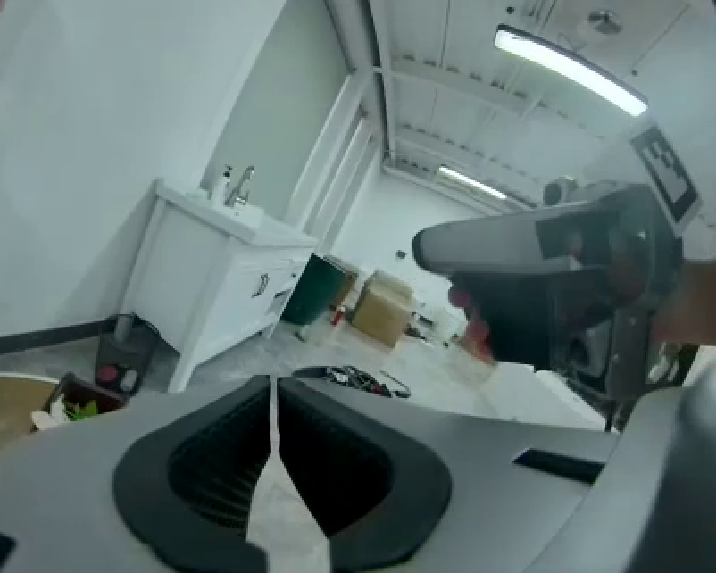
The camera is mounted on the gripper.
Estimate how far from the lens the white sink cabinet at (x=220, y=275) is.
34.0 inches
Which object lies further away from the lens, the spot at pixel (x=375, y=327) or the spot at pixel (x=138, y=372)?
the spot at pixel (x=375, y=327)
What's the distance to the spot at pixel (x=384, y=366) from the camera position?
103.6 inches
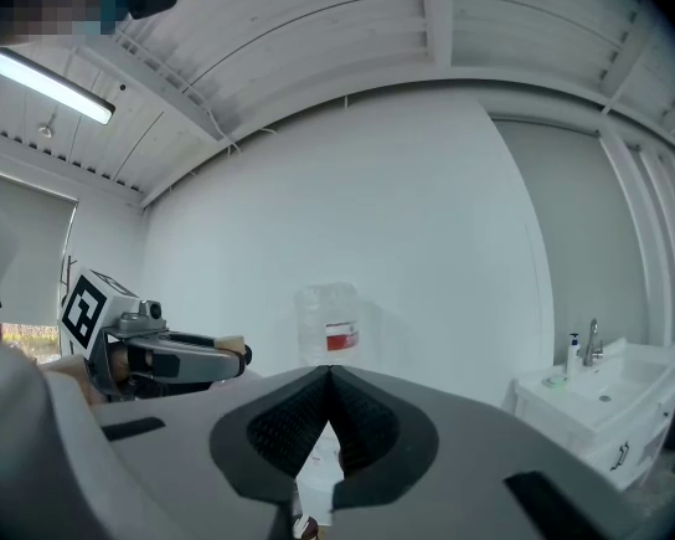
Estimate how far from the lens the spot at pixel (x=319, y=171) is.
45.5 inches
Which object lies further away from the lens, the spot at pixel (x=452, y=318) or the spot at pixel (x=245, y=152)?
the spot at pixel (x=245, y=152)
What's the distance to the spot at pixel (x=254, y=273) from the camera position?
46.4 inches
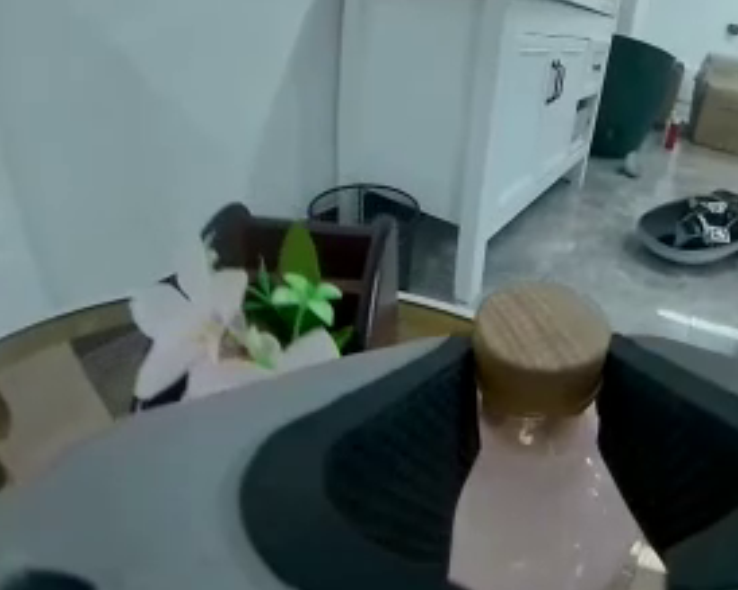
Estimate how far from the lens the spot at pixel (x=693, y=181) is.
62.8 inches
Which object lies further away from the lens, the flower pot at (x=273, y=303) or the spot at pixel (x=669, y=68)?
the spot at pixel (x=669, y=68)
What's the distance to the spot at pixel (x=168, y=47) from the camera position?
28.2 inches
